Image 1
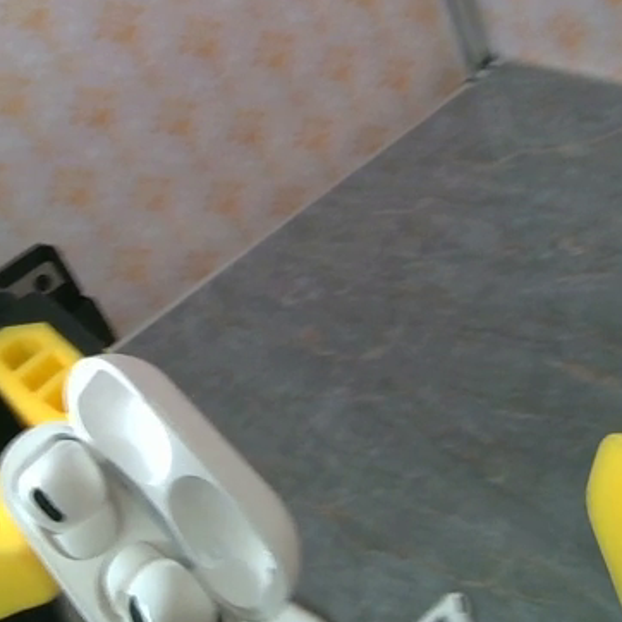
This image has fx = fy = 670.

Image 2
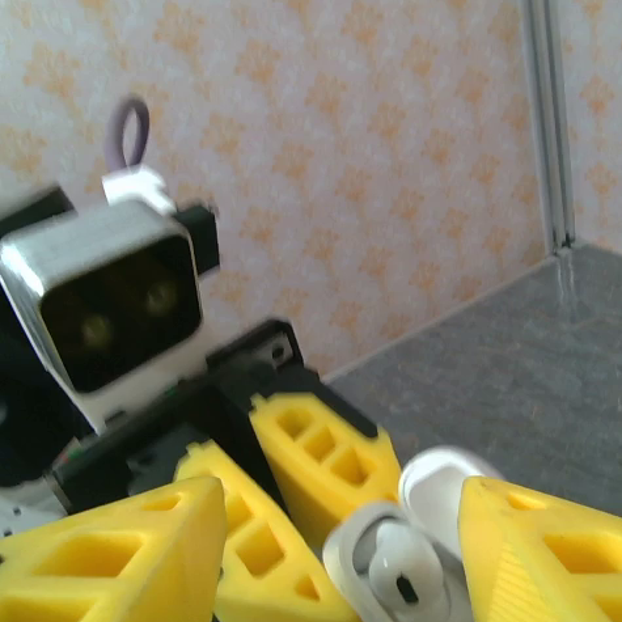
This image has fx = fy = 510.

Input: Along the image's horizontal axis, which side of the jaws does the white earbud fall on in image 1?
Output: left
